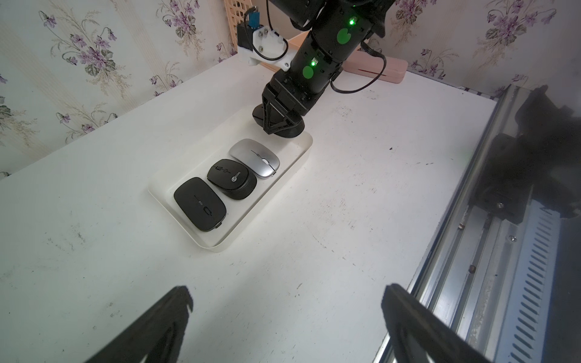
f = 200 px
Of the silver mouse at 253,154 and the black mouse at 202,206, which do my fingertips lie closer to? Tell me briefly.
Closest is the black mouse.
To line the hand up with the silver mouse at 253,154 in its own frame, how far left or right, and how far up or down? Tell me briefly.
Shift 7.2 cm to the left and 6.2 cm down.
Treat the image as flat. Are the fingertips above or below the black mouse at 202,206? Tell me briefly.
The fingertips appear below the black mouse at 202,206 in the image.
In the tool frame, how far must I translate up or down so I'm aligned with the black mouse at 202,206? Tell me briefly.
It's 10.5 cm down in the gripper's frame.
